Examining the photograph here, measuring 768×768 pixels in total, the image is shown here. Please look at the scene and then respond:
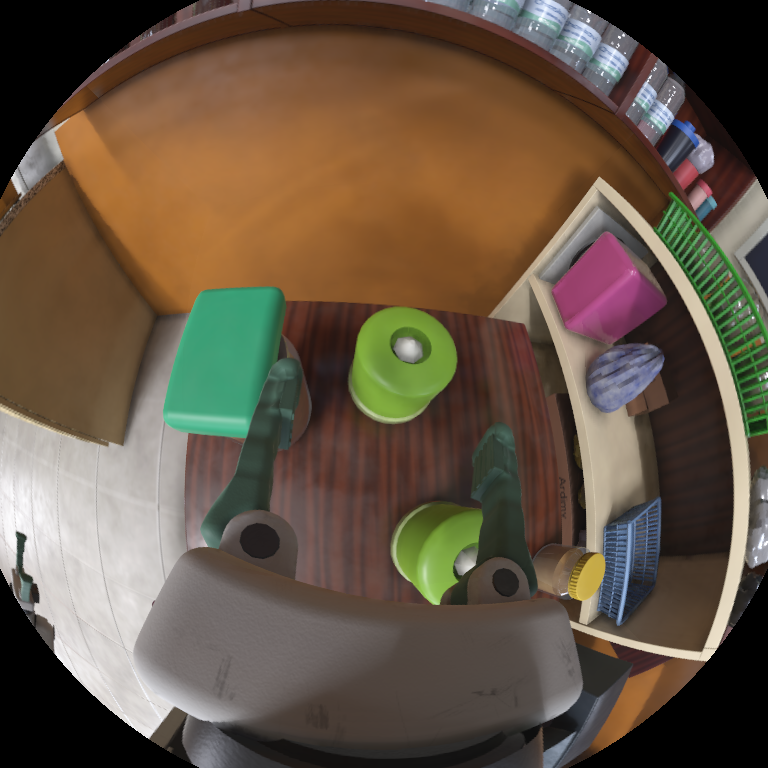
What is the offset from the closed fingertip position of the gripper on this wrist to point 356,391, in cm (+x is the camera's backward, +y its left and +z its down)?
(-20.1, 4.2, -0.6)

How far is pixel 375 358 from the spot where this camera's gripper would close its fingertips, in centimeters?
13.7

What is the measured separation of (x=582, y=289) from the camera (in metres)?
0.451

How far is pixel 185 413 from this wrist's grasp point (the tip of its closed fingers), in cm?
14.6

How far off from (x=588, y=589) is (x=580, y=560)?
0.055 metres

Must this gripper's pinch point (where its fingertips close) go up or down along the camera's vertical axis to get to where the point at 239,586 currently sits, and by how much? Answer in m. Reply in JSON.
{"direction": "down", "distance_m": 0.016}

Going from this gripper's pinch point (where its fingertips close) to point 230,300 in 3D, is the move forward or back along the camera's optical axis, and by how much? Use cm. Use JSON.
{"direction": "forward", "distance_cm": 4.6}

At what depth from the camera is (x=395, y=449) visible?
0.347 metres

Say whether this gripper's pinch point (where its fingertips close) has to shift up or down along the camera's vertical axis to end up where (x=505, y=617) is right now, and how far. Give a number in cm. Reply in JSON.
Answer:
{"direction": "down", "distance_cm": 3.0}

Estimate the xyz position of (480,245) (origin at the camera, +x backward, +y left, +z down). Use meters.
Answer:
(-0.687, -0.303, -0.435)

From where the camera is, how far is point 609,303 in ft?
1.306

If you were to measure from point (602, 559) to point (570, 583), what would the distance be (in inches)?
2.65

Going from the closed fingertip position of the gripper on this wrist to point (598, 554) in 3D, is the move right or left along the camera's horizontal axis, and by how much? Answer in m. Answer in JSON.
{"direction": "right", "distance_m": 0.308}

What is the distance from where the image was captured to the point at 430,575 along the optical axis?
0.630 ft

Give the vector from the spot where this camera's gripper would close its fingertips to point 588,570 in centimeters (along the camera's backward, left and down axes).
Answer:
(-7.6, -28.4, 24.8)

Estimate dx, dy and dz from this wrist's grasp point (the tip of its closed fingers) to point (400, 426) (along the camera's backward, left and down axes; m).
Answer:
(-0.226, -0.018, 0.044)

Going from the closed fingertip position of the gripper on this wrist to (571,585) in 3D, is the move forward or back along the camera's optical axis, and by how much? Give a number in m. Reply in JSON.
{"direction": "forward", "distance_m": 0.076}

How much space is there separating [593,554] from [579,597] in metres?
0.067

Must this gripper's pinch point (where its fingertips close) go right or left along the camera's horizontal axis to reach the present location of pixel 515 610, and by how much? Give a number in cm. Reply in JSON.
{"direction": "right", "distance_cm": 2.2}

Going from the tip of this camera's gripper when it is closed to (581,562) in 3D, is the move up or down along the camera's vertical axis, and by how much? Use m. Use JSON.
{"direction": "down", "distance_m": 0.238}
